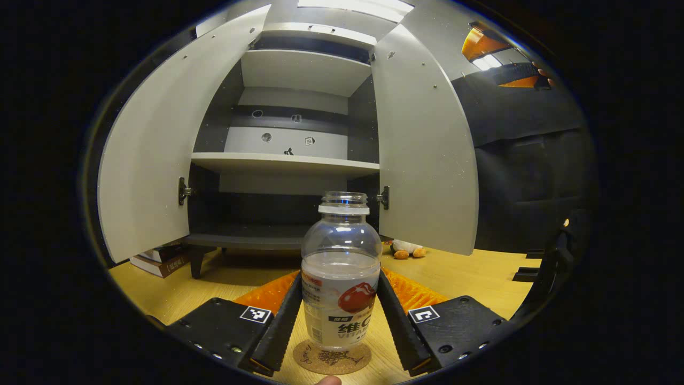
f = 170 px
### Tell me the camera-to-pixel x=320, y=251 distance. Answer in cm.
10.6 centimetres.

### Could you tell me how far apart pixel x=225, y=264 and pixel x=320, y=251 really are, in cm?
46.8 centimetres.

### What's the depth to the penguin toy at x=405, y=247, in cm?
52.3 centimetres.

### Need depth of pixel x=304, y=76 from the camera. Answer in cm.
48.0 centimetres.

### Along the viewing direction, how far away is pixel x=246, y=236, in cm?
33.7 centimetres.

